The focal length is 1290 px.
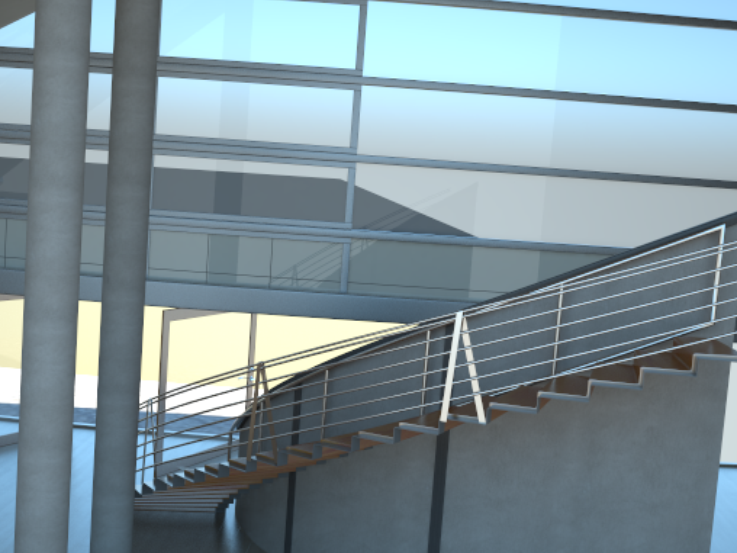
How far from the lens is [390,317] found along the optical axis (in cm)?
1503

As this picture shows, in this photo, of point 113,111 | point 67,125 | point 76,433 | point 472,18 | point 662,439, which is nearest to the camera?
point 67,125

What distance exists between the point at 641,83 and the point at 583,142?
0.98 metres

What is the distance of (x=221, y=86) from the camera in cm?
1503

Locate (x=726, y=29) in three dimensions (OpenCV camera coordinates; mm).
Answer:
(4226, -2910, 15518)

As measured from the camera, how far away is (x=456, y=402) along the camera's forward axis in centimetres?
1062

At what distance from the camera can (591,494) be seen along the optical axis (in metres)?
10.3

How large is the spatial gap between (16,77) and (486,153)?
5607mm

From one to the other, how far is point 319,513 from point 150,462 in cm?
462

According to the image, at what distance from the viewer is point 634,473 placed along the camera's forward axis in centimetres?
1019

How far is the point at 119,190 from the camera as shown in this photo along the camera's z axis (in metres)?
11.1

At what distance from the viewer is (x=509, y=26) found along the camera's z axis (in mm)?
15148

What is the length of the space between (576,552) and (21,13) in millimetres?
9140

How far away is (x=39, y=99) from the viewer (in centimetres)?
878

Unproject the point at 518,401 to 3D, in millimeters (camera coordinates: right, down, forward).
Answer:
(1091, 910, 9377)

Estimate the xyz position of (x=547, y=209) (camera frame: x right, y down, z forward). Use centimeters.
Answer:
(212, -79, 1541)

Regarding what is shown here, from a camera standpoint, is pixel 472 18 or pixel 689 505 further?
pixel 472 18

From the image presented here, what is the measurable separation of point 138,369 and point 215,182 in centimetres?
422

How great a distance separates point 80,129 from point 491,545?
4702mm

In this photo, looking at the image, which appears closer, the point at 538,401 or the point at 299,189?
the point at 538,401

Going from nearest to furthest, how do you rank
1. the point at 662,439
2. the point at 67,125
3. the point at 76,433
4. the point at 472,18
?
1. the point at 67,125
2. the point at 662,439
3. the point at 472,18
4. the point at 76,433

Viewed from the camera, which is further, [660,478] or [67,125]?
[660,478]

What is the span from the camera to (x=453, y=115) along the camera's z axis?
15.2 m
